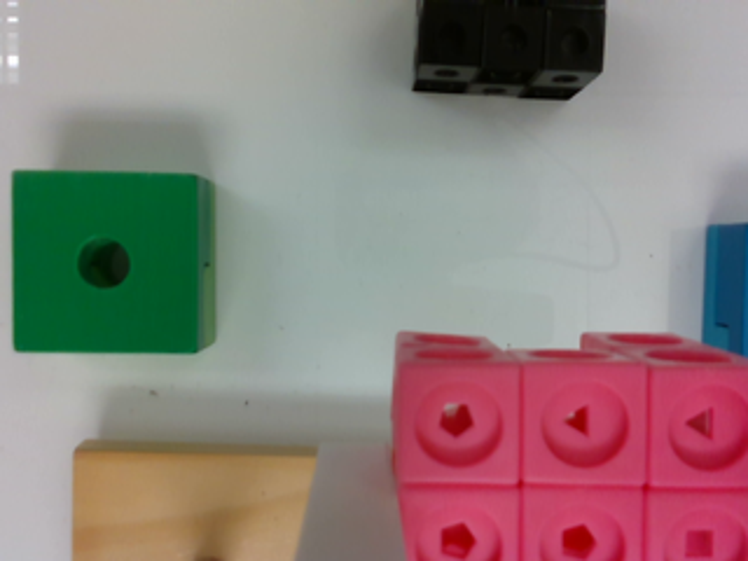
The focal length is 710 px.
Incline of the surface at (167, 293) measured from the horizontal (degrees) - 1°
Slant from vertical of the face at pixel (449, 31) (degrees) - 85°
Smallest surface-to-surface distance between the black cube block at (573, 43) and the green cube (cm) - 11.0 cm
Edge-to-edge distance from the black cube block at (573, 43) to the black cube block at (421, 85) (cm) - 2.1 cm
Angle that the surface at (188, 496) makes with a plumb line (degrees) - 88°
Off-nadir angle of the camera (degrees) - 1°
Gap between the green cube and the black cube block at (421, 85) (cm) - 7.7 cm
